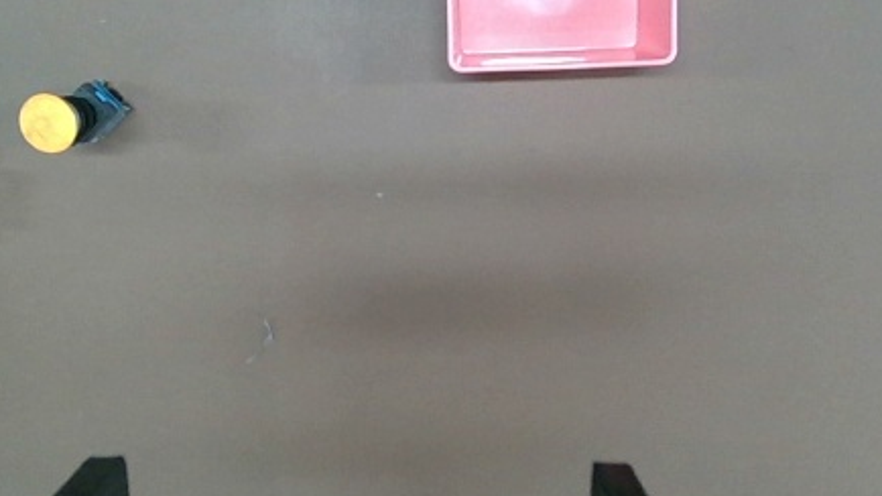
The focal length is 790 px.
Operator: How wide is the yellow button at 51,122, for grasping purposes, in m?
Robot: My estimate is 0.041m.
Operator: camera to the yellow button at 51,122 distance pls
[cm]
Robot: Estimated at 50.5cm.
